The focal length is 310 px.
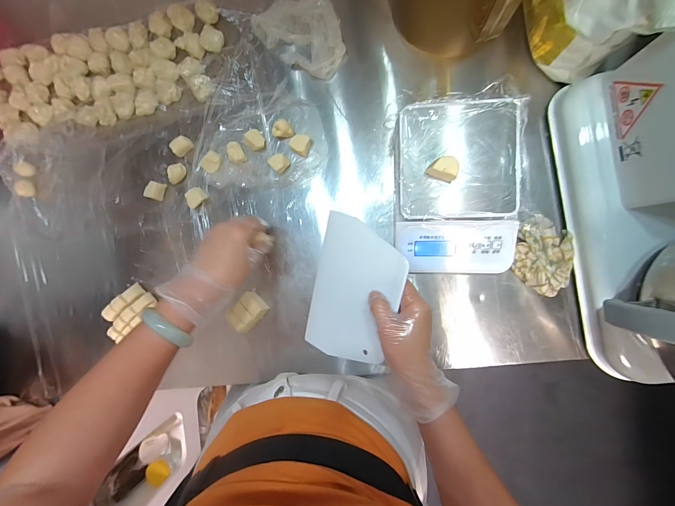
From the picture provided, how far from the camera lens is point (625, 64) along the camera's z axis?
34.2cm

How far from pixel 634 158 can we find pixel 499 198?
0.669 ft

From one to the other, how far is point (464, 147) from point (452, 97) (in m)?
0.065

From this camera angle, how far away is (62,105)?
53.0 centimetres

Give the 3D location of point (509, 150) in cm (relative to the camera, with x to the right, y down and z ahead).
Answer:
(21.9, -13.0, 39.2)

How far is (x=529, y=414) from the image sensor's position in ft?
4.351

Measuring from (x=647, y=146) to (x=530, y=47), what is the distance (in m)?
0.199

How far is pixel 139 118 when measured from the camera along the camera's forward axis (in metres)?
0.522

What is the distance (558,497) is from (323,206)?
1.743 m

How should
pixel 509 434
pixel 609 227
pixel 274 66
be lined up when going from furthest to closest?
pixel 509 434 → pixel 274 66 → pixel 609 227

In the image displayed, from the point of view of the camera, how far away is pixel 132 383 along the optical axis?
29.9cm

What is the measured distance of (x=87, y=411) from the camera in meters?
0.278

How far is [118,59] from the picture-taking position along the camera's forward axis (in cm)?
50.3

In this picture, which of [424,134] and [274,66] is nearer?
[424,134]

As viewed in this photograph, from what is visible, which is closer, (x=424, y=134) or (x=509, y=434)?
(x=424, y=134)

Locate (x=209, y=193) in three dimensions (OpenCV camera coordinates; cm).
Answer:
(-20.9, -9.7, 50.4)

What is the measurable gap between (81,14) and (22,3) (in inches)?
5.21

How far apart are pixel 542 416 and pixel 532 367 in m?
0.237

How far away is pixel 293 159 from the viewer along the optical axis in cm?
48.4

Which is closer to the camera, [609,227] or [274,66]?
[609,227]

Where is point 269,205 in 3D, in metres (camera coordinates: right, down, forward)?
(-0.108, -0.076, 0.492)

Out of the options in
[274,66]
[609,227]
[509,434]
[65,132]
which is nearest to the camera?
[609,227]

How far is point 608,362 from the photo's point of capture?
0.399 meters
